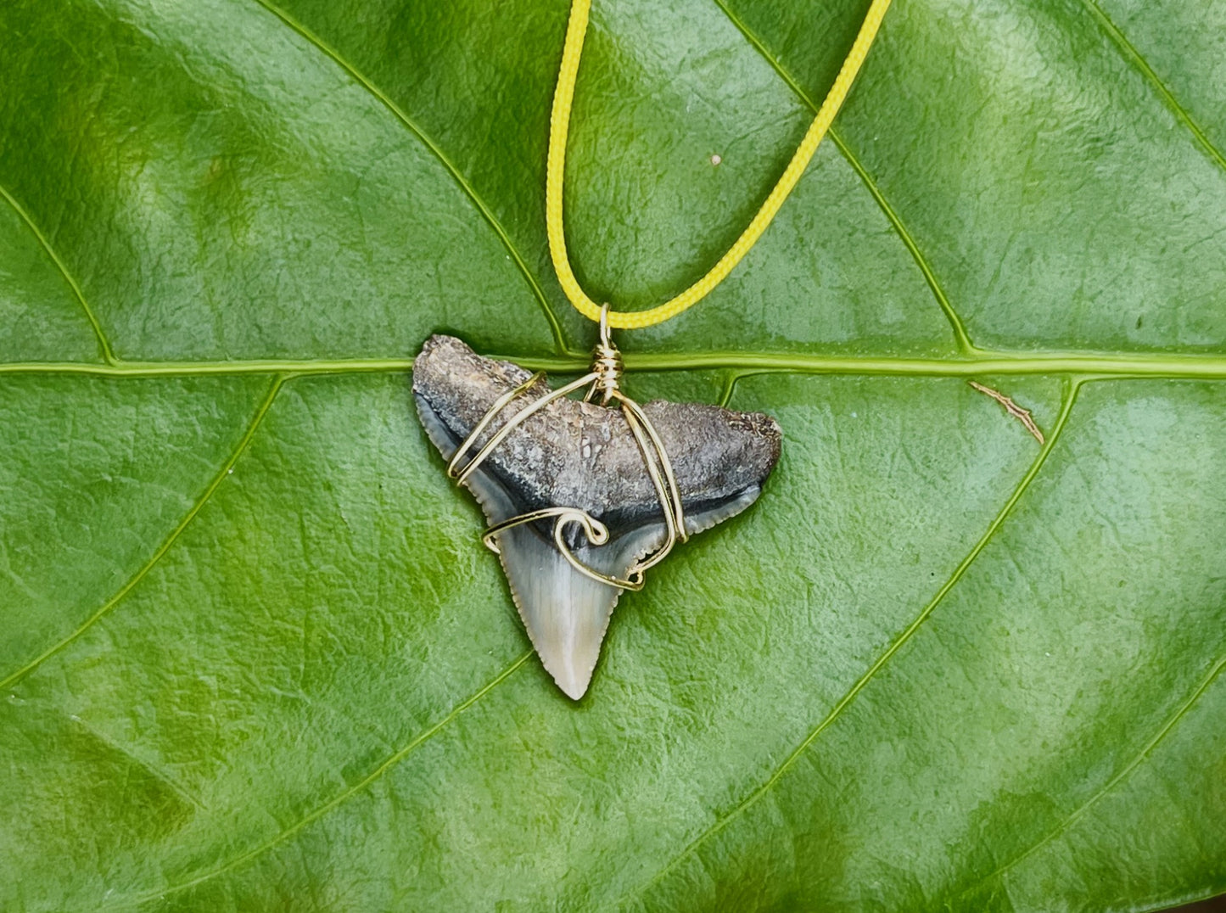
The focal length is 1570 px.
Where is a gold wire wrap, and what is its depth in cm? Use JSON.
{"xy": [575, 515], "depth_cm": 15.1}
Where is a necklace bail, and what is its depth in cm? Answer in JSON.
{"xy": [606, 361], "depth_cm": 15.2}
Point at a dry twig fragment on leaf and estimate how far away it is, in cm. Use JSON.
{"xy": [1011, 410], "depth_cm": 15.8}
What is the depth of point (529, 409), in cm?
15.0
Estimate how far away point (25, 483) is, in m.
0.152
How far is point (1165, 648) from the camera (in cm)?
16.0
